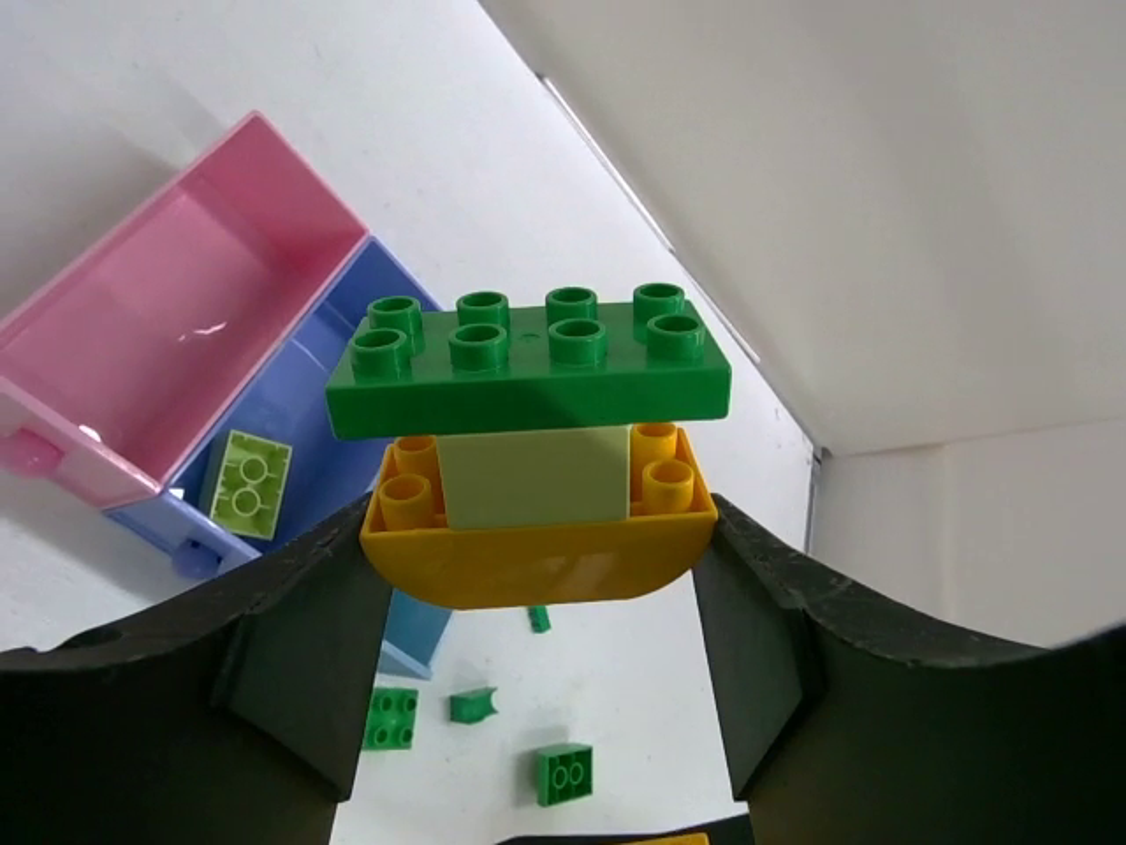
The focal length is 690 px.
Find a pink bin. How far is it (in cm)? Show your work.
Position in the image: (127, 356)
Edge pixels: (13, 470), (323, 183)
Apparent span = √((323 − 13)² + (470 − 183)²) = 422 px
Real span ≈ 18.0 cm
Distance from the camera = focal length × real span / apparent span = 690 × 18.0 / 422 = 29.4 cm
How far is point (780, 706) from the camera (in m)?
0.084
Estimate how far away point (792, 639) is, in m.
0.079
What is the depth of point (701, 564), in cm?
13.4
